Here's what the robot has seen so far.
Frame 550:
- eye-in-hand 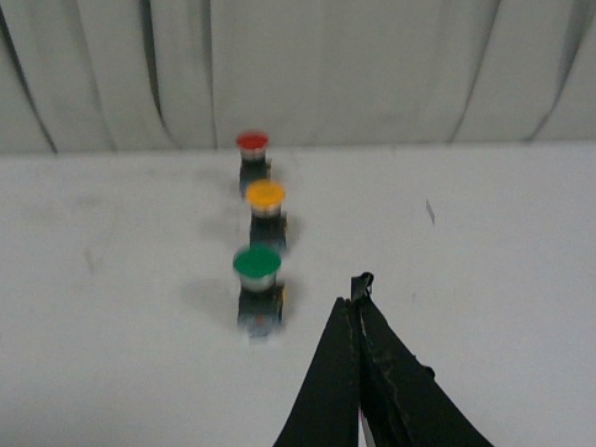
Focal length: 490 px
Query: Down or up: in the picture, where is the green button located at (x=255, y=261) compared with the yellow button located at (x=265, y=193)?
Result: down
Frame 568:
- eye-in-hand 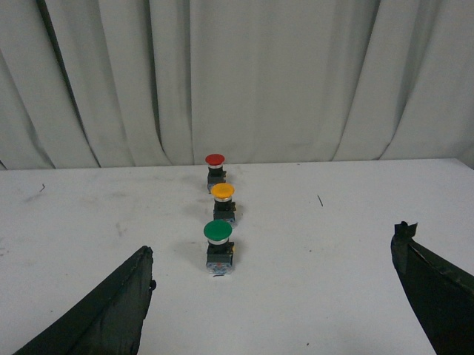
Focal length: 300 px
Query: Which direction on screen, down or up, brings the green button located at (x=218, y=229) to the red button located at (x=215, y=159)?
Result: up
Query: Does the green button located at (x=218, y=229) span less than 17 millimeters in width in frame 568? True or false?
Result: false
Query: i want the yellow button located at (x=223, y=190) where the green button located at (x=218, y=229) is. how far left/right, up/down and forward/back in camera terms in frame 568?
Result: left 3 millimeters, then down 51 millimeters, then back 84 millimeters
